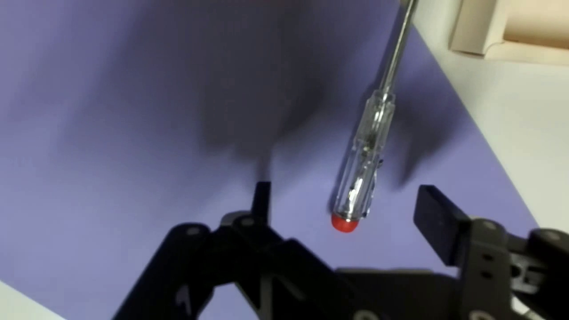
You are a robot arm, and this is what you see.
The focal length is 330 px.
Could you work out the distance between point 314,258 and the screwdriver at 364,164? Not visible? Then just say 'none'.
87 millimetres

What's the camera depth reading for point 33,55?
143 millimetres

